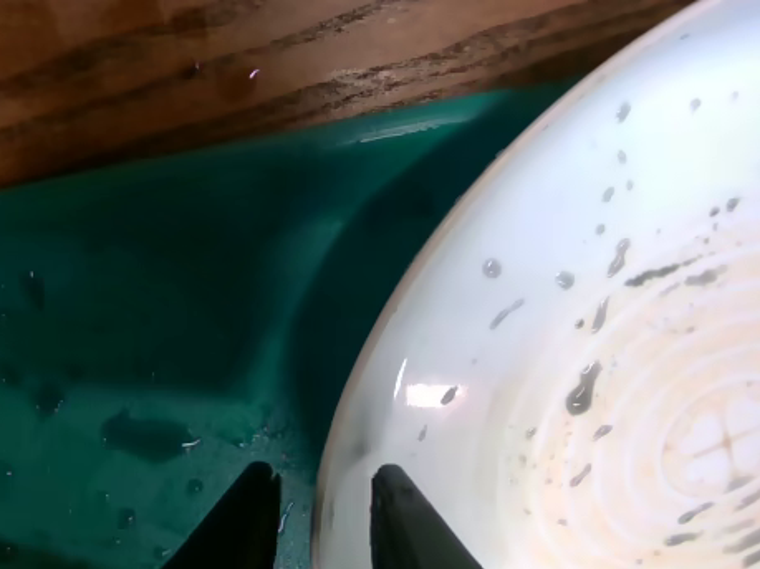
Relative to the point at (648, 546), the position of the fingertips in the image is higher.
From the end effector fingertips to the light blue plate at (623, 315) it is 6.7 centimeters.
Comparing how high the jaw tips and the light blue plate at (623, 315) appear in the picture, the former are lower.
